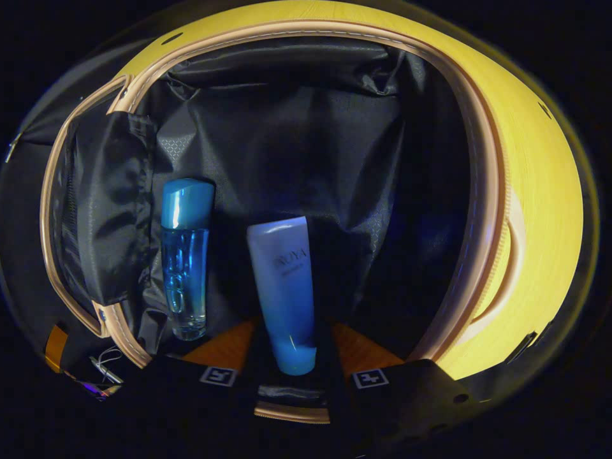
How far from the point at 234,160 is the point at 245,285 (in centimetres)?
9.7

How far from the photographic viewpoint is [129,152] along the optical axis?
0.09m

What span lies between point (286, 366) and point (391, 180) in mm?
147

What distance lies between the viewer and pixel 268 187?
0.12m

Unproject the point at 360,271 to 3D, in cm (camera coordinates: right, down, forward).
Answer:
(3.7, 3.2, 13.2)

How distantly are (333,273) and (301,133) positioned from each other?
0.346 ft

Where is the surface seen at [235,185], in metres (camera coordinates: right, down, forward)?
(-0.044, -0.031, 0.120)

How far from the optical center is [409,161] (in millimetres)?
112

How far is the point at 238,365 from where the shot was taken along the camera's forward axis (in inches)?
2.74

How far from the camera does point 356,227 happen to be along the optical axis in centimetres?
12.5

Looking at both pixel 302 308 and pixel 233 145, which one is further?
pixel 233 145

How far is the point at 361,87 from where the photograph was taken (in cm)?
10.2

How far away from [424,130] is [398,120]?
0.84 inches

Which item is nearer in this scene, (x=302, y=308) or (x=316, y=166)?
(x=302, y=308)

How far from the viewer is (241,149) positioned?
11.7 centimetres

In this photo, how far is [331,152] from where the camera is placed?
0.12m

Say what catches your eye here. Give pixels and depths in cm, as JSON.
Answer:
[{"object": "blue bottle", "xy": [184, 255], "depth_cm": 10.3}, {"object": "white-and-blue tube", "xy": [283, 293], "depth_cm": 9.0}]
